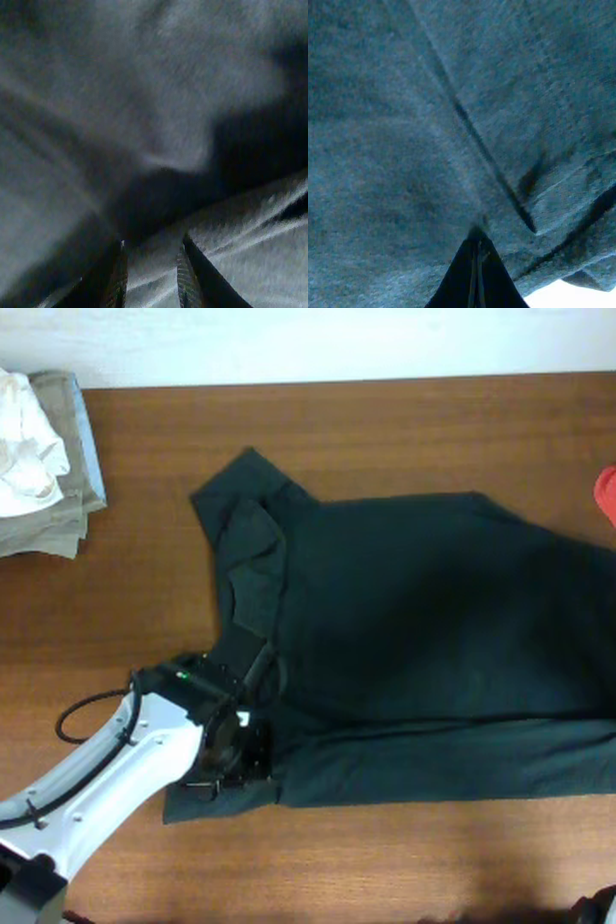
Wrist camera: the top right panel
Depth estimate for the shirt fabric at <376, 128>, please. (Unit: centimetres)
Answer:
11
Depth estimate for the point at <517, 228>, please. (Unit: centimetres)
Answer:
12
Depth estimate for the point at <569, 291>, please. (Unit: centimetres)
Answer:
16
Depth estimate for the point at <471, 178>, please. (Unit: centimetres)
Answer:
12
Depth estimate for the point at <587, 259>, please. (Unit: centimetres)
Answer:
13
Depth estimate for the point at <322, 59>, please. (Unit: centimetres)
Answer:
10
